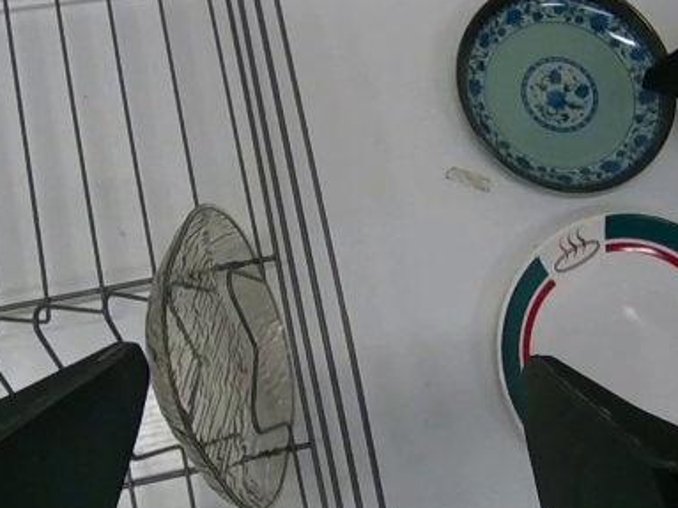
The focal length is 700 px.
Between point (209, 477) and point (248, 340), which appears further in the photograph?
point (248, 340)

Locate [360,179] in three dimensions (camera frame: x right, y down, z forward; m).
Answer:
(0.014, -0.047, 0.446)

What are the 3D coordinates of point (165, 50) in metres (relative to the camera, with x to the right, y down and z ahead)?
(-0.110, -0.129, 0.452)

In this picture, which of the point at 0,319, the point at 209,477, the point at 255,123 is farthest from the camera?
the point at 255,123

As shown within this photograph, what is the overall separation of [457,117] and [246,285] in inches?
6.97

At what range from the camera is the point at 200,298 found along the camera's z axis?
0.362 metres

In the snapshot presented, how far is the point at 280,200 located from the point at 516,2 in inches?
8.28

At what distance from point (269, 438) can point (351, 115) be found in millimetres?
209

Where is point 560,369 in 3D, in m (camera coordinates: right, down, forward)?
(0.042, 0.022, 0.129)

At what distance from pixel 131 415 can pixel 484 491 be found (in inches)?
12.42

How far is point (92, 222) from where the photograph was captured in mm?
423

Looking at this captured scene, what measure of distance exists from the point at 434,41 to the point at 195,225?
229 millimetres

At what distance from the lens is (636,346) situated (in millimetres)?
436

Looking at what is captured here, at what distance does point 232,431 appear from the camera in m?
0.362

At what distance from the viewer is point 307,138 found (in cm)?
44.9

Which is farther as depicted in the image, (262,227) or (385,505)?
(262,227)

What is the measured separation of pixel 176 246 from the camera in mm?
314

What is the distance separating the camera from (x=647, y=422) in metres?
0.101

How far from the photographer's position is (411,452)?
413mm

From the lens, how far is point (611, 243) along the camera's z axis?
1.458 feet

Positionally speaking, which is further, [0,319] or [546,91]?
[546,91]

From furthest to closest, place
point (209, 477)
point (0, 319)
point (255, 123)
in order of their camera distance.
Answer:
point (255, 123), point (0, 319), point (209, 477)

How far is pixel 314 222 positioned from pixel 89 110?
15.5cm
